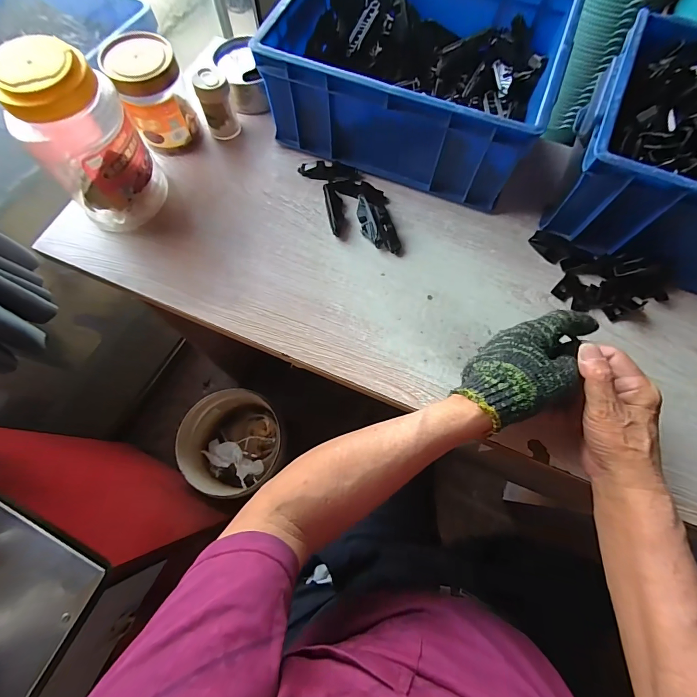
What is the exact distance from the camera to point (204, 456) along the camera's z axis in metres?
0.958

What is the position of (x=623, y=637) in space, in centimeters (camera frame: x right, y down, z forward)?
(23.2, 24.4, 29.3)

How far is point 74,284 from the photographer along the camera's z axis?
1065mm

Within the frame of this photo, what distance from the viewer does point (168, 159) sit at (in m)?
0.495

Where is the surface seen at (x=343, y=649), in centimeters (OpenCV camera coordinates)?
(-0.4, 23.7, 27.3)

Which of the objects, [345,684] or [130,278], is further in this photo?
[130,278]

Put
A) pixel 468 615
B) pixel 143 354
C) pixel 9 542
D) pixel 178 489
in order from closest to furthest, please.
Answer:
pixel 468 615 → pixel 9 542 → pixel 178 489 → pixel 143 354

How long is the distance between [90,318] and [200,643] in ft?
4.022

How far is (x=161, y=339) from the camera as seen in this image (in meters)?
1.340

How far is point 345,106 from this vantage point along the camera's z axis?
1.384ft

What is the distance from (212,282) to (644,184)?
0.490 m

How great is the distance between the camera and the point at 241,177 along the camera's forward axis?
1.643 ft

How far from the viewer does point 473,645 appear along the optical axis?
0.970ft

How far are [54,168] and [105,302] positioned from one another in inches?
35.79

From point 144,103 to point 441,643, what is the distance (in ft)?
2.159

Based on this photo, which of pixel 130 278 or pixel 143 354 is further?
pixel 143 354

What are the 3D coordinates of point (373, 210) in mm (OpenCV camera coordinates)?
(33, -182, 458)

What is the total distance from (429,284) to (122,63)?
0.456 metres

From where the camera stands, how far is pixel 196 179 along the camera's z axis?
0.496 meters

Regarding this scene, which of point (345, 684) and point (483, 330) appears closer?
point (345, 684)

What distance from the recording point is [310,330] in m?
0.416

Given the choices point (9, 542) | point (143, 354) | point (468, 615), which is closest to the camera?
point (468, 615)

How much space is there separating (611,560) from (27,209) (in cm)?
138.4
